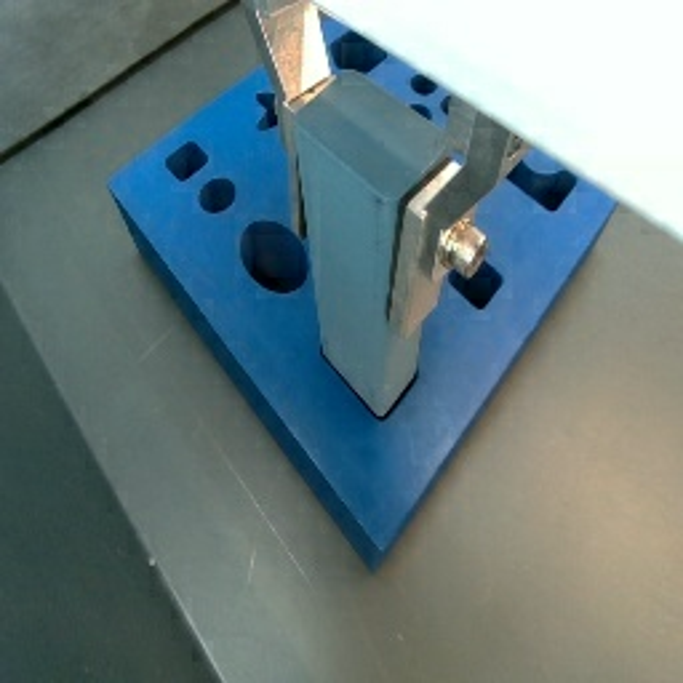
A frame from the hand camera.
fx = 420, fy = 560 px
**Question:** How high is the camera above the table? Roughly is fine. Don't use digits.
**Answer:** twenty-three centimetres

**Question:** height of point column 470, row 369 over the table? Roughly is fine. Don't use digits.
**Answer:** five centimetres

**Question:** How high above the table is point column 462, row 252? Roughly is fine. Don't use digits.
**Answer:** fourteen centimetres

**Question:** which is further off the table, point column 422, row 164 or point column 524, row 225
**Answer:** point column 422, row 164

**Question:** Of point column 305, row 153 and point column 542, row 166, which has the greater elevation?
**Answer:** point column 305, row 153

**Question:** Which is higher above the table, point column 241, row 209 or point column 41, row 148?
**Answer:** point column 241, row 209

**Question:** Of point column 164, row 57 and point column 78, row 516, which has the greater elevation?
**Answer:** point column 78, row 516

